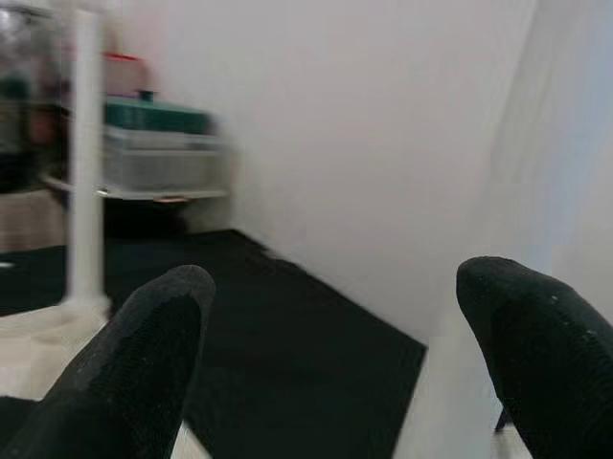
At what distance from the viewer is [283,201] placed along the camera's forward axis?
2.844 ft

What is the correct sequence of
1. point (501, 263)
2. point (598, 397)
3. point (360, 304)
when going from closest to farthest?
point (598, 397) → point (501, 263) → point (360, 304)

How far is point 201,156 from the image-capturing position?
93.6 cm

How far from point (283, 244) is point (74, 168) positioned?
0.48 meters

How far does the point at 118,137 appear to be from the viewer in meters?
0.82

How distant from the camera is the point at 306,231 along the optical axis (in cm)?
84.0

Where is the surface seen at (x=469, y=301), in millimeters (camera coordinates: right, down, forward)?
(39, 17, 94)

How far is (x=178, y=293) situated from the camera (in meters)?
0.08

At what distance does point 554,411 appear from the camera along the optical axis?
0.07 m

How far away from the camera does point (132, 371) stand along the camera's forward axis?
6.2 centimetres

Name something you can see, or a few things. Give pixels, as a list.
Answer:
- leg [85,163]

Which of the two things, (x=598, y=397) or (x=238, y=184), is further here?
(x=238, y=184)

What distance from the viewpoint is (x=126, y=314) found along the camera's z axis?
0.07m

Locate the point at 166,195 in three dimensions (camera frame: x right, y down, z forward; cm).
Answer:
(-32.5, -8.0, 88.5)

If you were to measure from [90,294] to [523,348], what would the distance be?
0.56 m

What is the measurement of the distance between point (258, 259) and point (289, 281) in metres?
0.12

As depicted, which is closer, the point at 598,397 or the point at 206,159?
the point at 598,397

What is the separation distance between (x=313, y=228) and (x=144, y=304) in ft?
2.48
